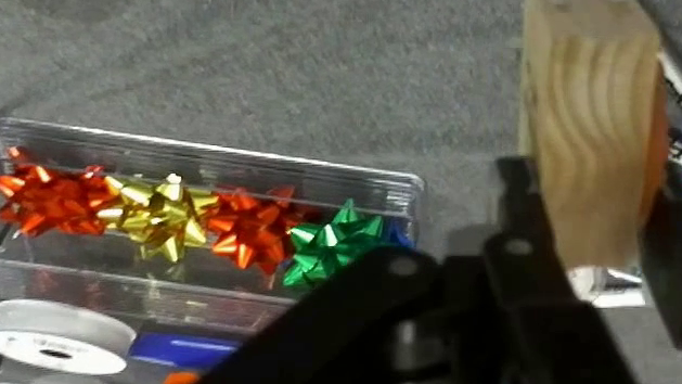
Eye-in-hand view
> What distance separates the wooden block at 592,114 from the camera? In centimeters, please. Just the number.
15.1
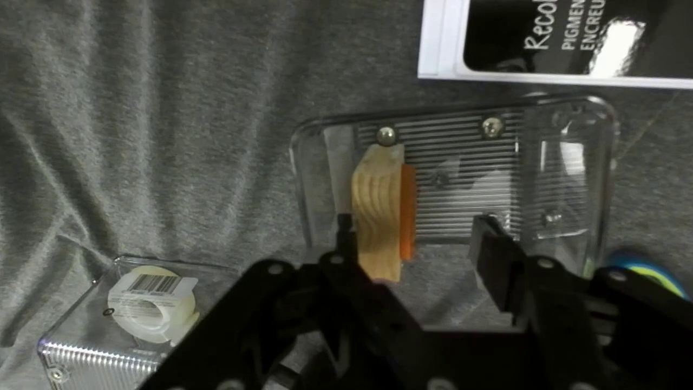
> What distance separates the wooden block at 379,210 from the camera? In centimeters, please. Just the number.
16.4
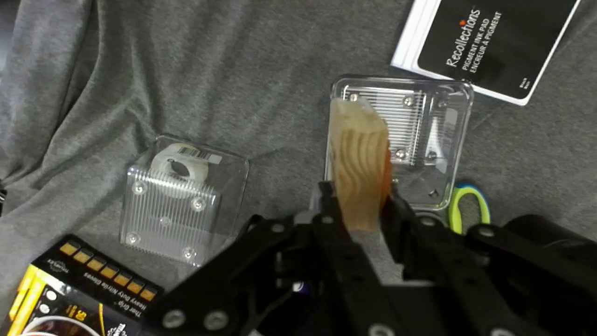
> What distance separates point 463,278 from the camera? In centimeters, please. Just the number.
8.9
